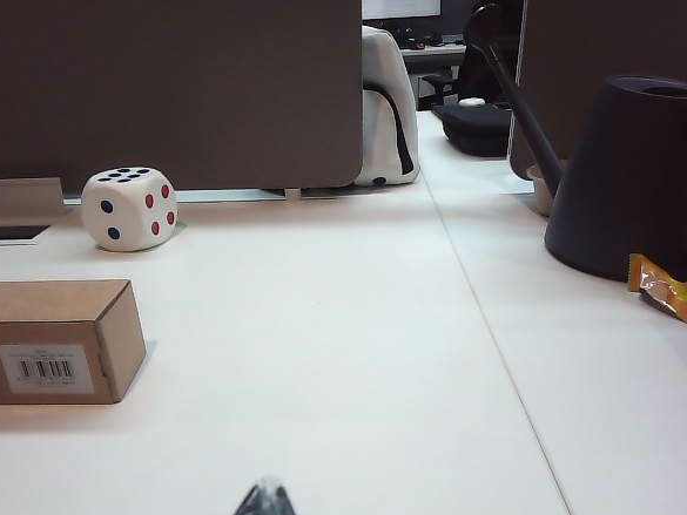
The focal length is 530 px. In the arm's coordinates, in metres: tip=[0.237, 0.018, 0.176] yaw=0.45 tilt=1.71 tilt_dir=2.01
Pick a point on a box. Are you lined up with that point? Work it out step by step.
Box: pixel (36, 339)
Where the gripper would land if lowered straight down: below the picture
Gap right in the picture ≈ -0.188 m
Gap up in the picture ≈ 0.234 m
Picture right, in the arm's axes = (cos(yaw), sin(yaw)) = (cos(0.45), sin(0.45)) = (0.900, 0.435)
Picture up, in the arm's axes = (-sin(yaw), cos(yaw)) = (-0.435, 0.900)
Move = gap right · picture right + gap up · picture up = -0.188 · (0.900, 0.435) + 0.234 · (-0.435, 0.900) = (-0.271, 0.129) m
Target = tip + move = (0.237, 0.018) + (-0.271, 0.129) = (-0.034, 0.147) m
Length of the move = √((-0.271)² + 0.129²) = 0.300 m
Lined up (within 0.02 m)? 0.300 ≥ 0.02, so no
